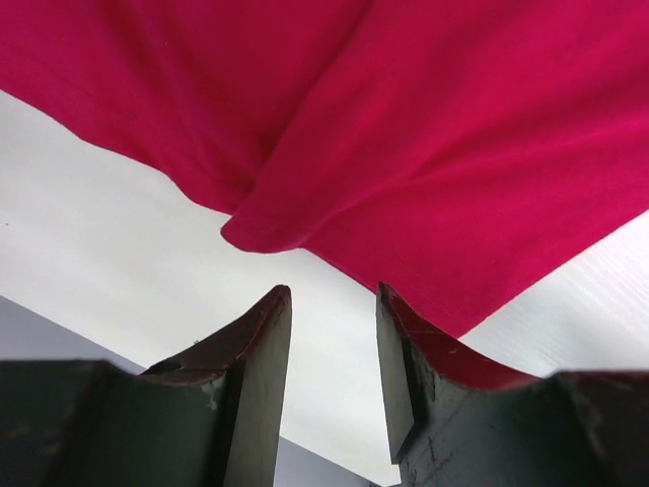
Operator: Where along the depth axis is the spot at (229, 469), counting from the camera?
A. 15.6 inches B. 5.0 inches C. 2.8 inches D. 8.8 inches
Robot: C. 2.8 inches
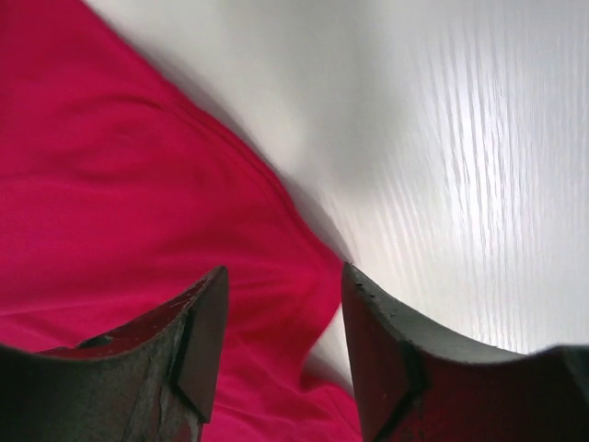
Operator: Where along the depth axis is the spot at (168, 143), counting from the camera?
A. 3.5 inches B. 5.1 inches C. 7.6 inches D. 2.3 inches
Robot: C. 7.6 inches
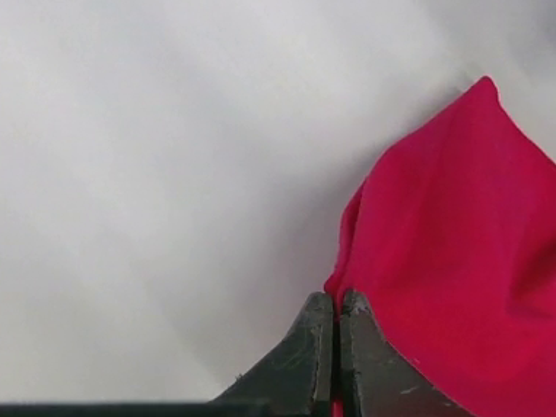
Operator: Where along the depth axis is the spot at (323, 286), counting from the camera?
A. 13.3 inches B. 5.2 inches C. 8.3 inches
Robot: C. 8.3 inches
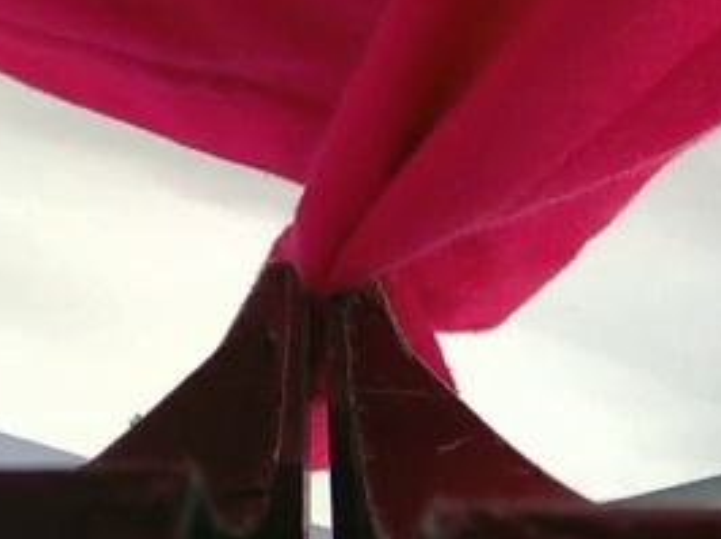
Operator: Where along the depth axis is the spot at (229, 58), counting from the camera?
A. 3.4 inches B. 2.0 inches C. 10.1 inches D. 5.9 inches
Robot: D. 5.9 inches
